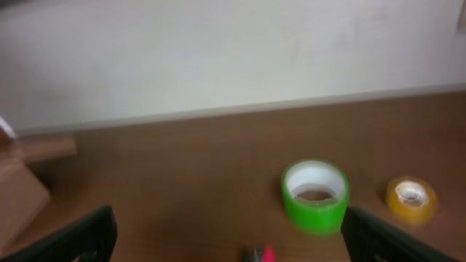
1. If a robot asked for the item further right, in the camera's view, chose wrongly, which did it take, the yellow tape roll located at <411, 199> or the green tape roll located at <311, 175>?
the green tape roll
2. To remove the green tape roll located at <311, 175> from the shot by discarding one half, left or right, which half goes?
right
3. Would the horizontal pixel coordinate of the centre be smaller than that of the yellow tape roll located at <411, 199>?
yes
